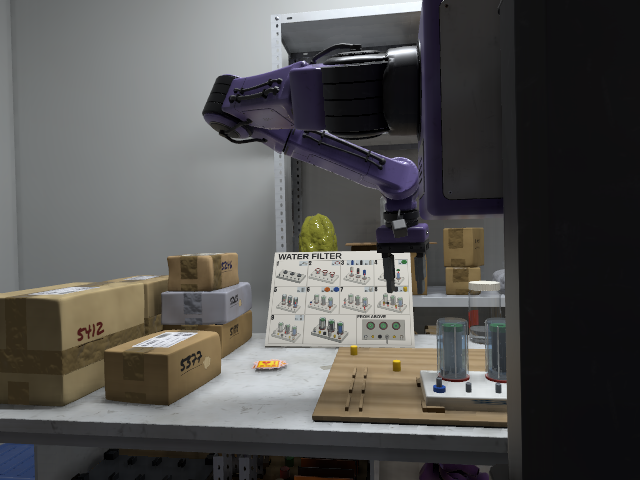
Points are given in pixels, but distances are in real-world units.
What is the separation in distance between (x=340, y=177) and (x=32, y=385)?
1248mm

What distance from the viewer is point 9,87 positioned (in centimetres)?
199.6

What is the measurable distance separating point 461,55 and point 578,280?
0.260 meters

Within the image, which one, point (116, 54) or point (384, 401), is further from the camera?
point (116, 54)

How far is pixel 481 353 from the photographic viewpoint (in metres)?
1.144

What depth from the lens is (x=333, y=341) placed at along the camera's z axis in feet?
4.204

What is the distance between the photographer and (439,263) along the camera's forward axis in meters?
1.767

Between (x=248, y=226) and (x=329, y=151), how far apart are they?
109.1 cm

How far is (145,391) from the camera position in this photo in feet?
2.877

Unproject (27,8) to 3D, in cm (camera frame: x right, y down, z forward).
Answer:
(-127.9, -101.2, 199.8)

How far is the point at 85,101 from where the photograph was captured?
6.449 feet

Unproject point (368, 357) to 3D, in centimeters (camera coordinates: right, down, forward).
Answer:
(12.0, 29.1, 113.1)

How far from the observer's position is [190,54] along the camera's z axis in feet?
6.221

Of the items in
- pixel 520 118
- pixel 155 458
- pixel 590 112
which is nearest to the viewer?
pixel 590 112

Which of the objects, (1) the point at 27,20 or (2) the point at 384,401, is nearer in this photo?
(2) the point at 384,401

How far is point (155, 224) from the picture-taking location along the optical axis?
1.929 meters

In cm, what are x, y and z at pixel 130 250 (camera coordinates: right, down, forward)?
(-80.7, 4.5, 194.7)

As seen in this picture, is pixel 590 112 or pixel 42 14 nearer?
pixel 590 112

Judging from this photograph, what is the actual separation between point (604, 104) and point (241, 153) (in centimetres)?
163.2

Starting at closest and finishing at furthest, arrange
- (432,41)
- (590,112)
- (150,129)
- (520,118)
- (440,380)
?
(590,112) < (520,118) < (432,41) < (440,380) < (150,129)

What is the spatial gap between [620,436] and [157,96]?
1.964m

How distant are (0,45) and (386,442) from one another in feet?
7.334

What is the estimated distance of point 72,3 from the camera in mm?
1967
